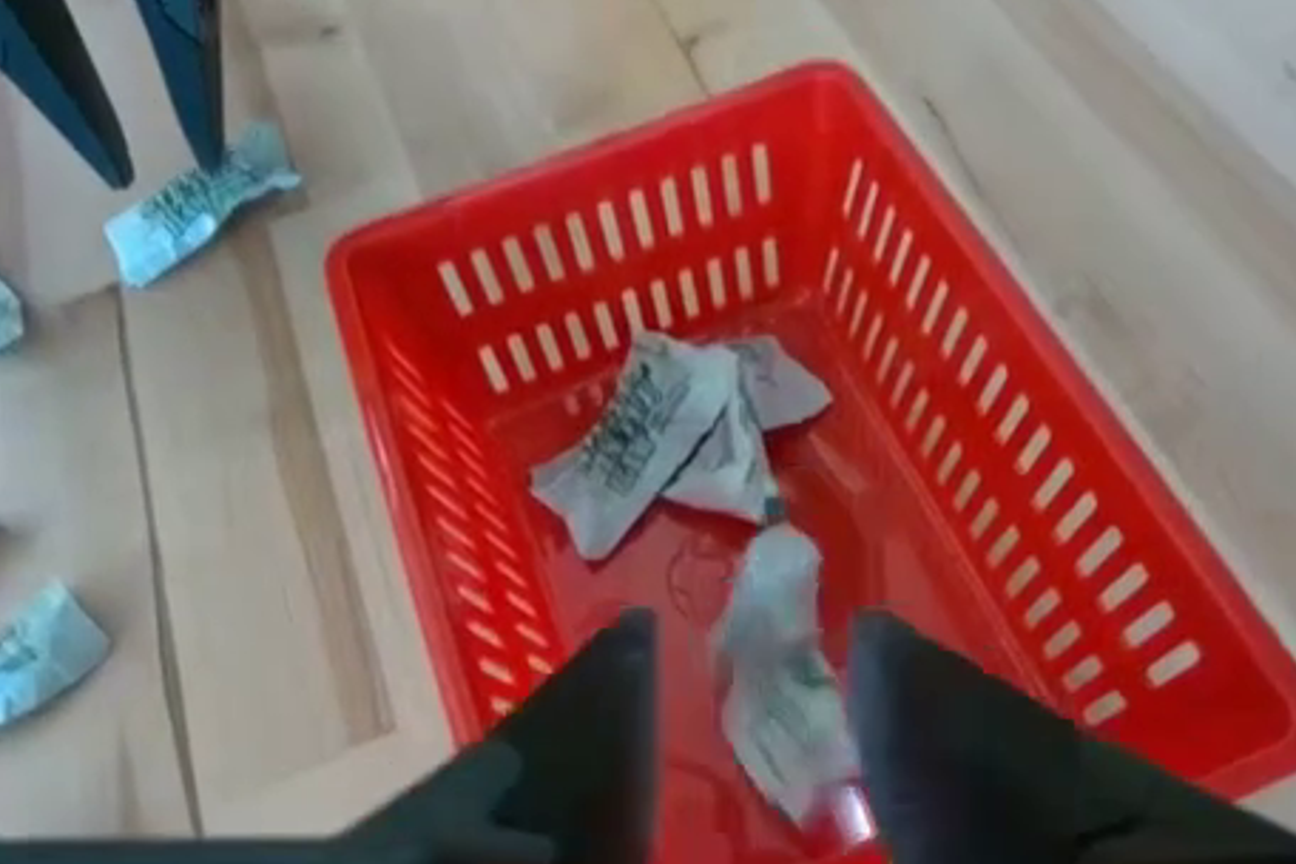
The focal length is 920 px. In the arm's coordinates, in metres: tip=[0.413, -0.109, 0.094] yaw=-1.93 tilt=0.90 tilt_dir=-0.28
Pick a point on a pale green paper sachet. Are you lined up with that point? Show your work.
Pale green paper sachet: pixel (774, 660)
Going straight down, the gripper lands at: (769, 799)
Error right in the picture: about 0.003 m
Error up in the picture: about 0.026 m
Picture right, in the arm's axes = (cos(yaw), sin(yaw)) = (cos(-1.93), sin(-1.93)) = (-0.352, -0.936)
Picture up, in the arm's axes = (-sin(yaw), cos(yaw)) = (0.936, -0.352)
Move = error right * picture right + error up * picture up = 0.003 * (-0.352, -0.936) + 0.026 * (0.936, -0.352) = (0.023, -0.012) m
Target = tip + move = (0.413, -0.109) + (0.023, -0.012) = (0.436, -0.121) m
Length of the move = sqrt(0.023^2 + (-0.012)^2) = 0.026 m
Lined up (within 0.02 m)? 0.026 >= 0.02, so no
